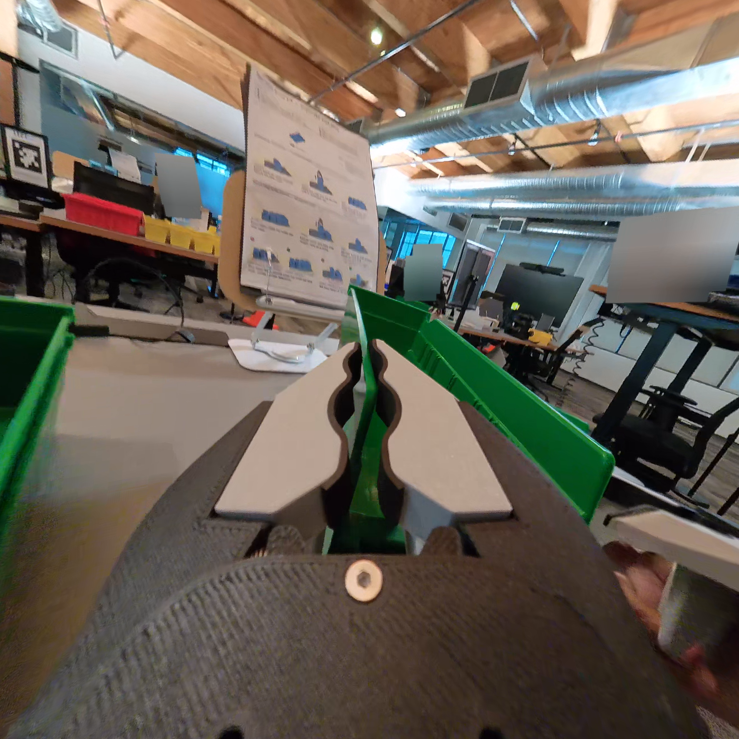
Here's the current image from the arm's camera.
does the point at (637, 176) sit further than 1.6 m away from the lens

Yep

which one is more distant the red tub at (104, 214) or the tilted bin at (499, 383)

The red tub

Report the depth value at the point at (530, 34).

3.03 m

